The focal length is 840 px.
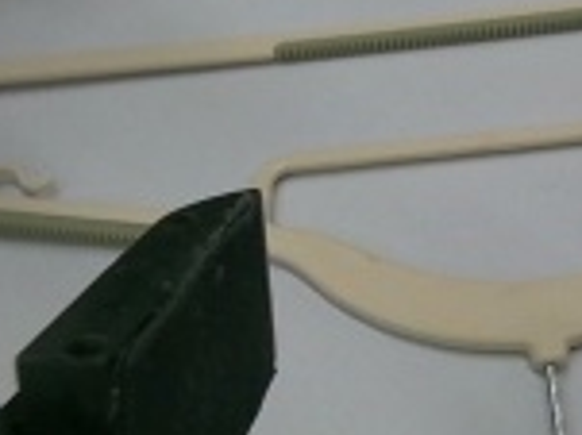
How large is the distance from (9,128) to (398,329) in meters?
0.15

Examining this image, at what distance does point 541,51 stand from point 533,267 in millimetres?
83

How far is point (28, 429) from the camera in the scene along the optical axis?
76mm

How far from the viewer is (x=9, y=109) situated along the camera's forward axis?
297 mm

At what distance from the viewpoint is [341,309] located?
21.3 cm

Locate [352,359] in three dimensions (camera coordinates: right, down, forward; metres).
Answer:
(0.015, 0.034, 0.204)

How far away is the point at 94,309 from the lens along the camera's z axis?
81 mm

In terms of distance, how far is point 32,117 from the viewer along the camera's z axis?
0.958ft

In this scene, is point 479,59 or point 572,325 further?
point 479,59

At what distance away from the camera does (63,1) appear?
330 mm

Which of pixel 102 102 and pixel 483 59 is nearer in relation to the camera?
pixel 483 59

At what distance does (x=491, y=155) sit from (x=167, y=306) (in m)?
0.17

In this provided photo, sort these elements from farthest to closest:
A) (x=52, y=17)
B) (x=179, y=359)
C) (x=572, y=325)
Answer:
1. (x=52, y=17)
2. (x=572, y=325)
3. (x=179, y=359)

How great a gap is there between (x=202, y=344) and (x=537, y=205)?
0.492ft

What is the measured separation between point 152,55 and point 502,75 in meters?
0.12

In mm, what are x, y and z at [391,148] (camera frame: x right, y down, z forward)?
(29, -20, 242)

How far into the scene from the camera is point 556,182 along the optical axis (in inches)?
8.65

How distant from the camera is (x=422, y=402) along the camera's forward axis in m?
0.19

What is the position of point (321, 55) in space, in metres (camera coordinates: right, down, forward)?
(0.011, -0.053, 0.277)

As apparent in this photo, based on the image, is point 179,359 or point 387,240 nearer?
point 179,359

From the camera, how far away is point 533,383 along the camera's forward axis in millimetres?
186

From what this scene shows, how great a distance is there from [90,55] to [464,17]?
0.13 metres

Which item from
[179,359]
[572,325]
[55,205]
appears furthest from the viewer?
[55,205]
